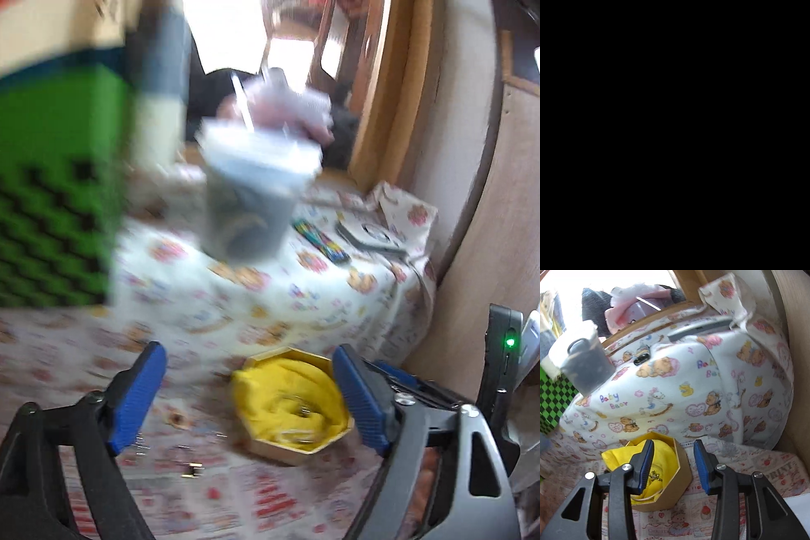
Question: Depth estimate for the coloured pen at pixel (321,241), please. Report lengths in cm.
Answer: Roughly 26.7 centimeters.

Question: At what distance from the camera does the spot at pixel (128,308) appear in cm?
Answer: Maybe 16.3 centimeters.

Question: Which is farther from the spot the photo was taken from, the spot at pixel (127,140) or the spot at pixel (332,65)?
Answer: The spot at pixel (332,65) lies farther out.

